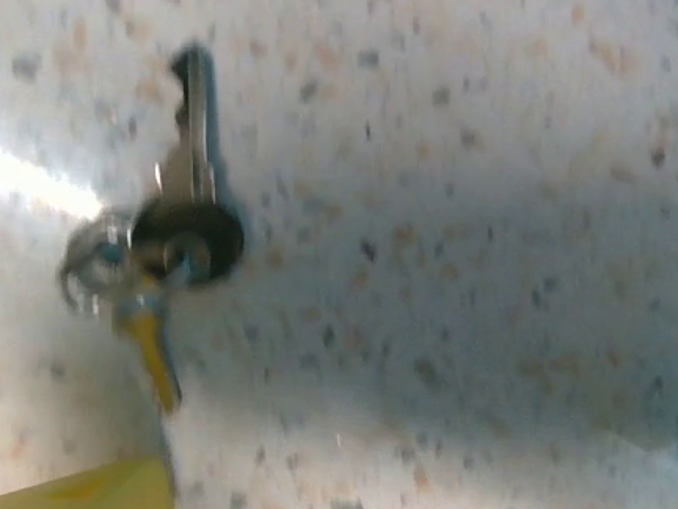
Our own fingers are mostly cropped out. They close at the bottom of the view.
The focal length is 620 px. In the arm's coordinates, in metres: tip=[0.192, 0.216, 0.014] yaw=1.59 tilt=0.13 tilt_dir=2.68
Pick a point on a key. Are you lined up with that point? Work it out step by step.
Key: pixel (184, 223)
Going straight down, the gripper lands at: (428, 469)
Gap right in the image ~ -0.031 m
Gap up in the image ~ 0.043 m
Image right, in the arm's axes = (cos(yaw), sin(yaw)) = (cos(1.59), sin(1.59)) = (-0.019, 1.000)
Image up, in the arm's axes = (-sin(yaw), cos(yaw)) = (-1.000, -0.019)
Move = gap right * image right + gap up * image up = -0.031 * (-0.019, 1.000) + 0.043 * (-1.000, -0.019) = (-0.042, -0.032) m
New position = tip + move = (0.192, 0.216) + (-0.042, -0.032) = (0.150, 0.184) m
Length of the move = sqrt((-0.042)**2 + (-0.032)**2) = 0.053 m
Lined up (within 0.02 m)? 0.053 >= 0.02, so no
